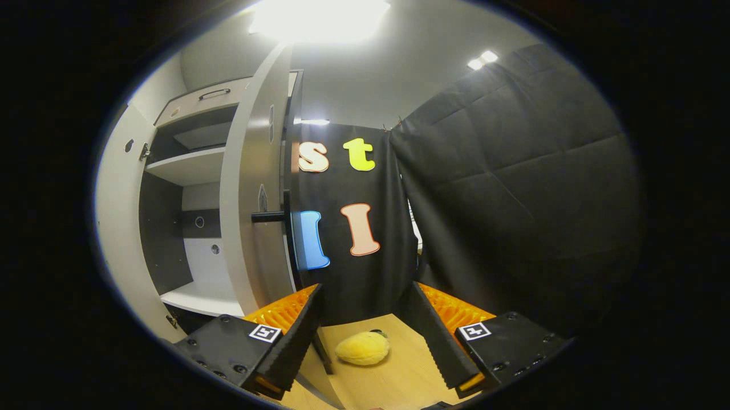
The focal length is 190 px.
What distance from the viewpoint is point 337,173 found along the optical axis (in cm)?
101.5

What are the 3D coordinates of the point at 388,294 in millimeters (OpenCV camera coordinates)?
(141, 571, 970)

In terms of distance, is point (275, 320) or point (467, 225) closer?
point (275, 320)

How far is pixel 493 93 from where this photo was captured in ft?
1.648

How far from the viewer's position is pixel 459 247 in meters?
0.765

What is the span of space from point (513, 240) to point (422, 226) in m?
0.517

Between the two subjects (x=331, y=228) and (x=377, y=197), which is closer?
(x=331, y=228)

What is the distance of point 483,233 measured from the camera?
0.653 m

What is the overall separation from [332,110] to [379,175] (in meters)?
0.716

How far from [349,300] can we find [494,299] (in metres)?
0.742

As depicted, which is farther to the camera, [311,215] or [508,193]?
[311,215]

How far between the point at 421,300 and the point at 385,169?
3.550 ft

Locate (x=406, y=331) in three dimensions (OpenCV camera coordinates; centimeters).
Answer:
(21.1, 69.4, 70.6)

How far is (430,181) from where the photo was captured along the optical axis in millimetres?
892

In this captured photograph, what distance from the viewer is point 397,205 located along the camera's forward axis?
106.9 centimetres

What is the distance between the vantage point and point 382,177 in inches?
43.69

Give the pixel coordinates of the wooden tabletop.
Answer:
[399,376]

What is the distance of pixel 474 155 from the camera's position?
26.17 inches
